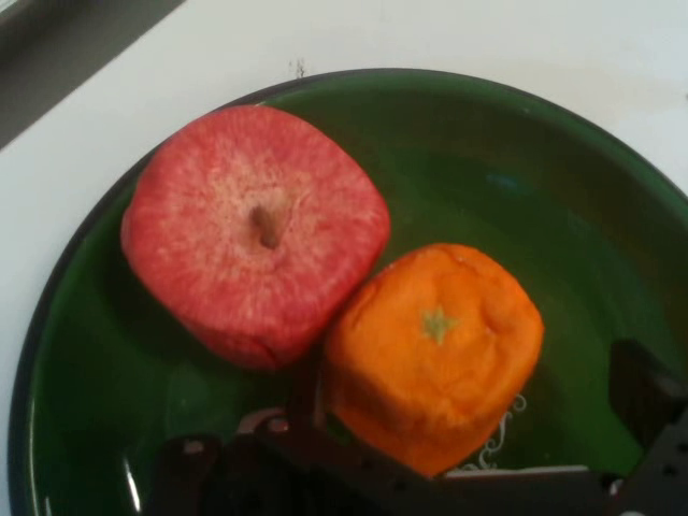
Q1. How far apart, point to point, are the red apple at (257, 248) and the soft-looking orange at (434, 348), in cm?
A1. approx 5 cm

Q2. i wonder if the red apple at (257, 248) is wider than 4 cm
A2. Yes.

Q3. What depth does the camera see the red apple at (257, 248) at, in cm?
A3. Looks like 17 cm.

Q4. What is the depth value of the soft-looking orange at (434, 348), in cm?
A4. I'd say 17 cm.

